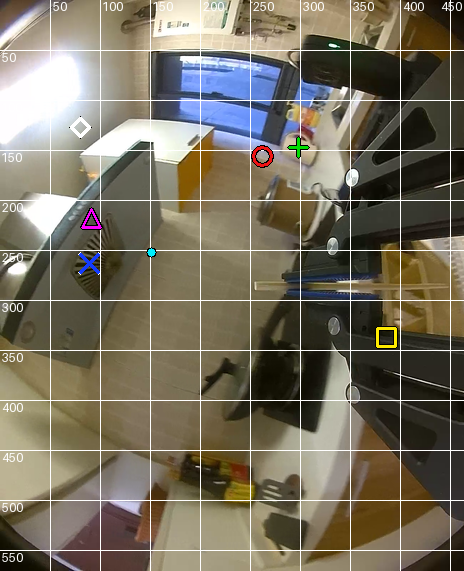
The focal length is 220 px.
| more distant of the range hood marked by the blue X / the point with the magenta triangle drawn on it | range hood marked by the blue X |
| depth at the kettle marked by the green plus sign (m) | 1.153 |
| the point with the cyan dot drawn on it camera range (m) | 1.068 |
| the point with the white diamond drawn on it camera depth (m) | 0.918 |
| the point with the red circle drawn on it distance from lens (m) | 1.306 |
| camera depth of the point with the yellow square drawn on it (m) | 0.056 |
